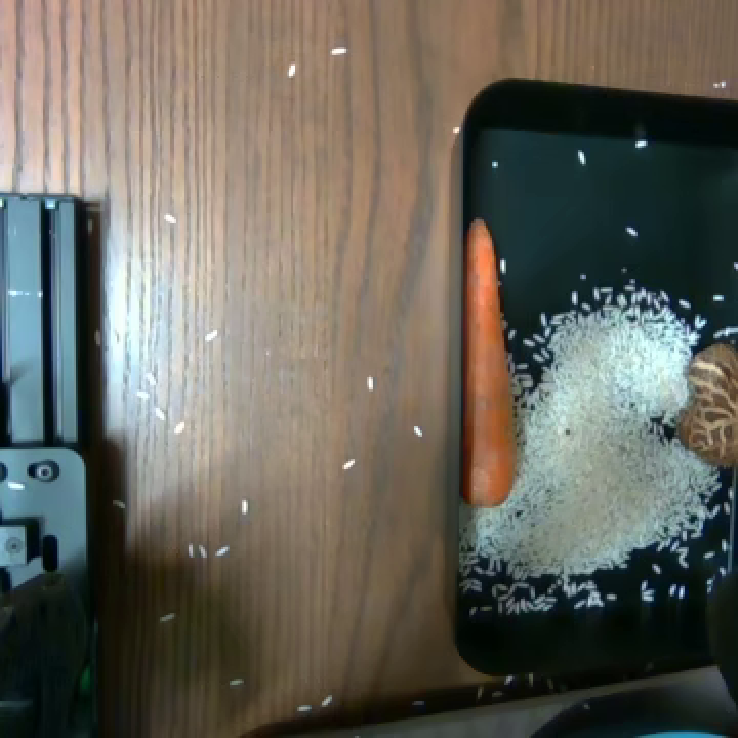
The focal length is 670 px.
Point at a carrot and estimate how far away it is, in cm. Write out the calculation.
Location: (486, 382)
Edge pixels: (488, 505), (491, 236)
Size in the image = sqrt((491 - 488)^2 + (505 - 236)^2) = 269 px
Physical size ≈ 12.7 cm
Depth = focal length * physical size / size in the image = 670 * 12.7 / 269 = 31.6 cm
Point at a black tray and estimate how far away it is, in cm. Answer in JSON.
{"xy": [714, 187], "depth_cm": 35.4}
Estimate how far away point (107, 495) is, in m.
0.303
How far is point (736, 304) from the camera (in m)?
0.361
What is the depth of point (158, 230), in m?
0.298
